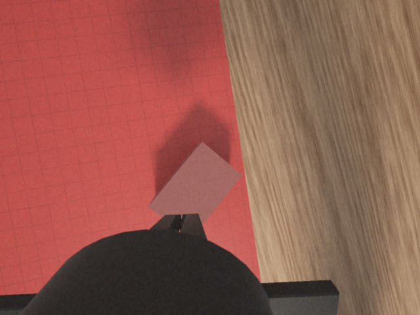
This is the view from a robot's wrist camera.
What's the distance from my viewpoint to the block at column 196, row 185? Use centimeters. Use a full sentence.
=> The block at column 196, row 185 sits 19.6 centimeters from the camera.
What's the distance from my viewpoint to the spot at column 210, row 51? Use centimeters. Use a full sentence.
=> The spot at column 210, row 51 sits 24.7 centimeters from the camera.
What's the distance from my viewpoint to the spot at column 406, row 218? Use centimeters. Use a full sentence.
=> The spot at column 406, row 218 sits 27.9 centimeters from the camera.
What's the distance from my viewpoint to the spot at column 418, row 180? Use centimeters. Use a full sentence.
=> The spot at column 418, row 180 sits 28.0 centimeters from the camera.
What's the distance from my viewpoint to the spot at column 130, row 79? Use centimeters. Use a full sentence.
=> The spot at column 130, row 79 sits 23.8 centimeters from the camera.
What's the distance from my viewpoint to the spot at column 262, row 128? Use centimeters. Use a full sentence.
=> The spot at column 262, row 128 sits 25.6 centimeters from the camera.
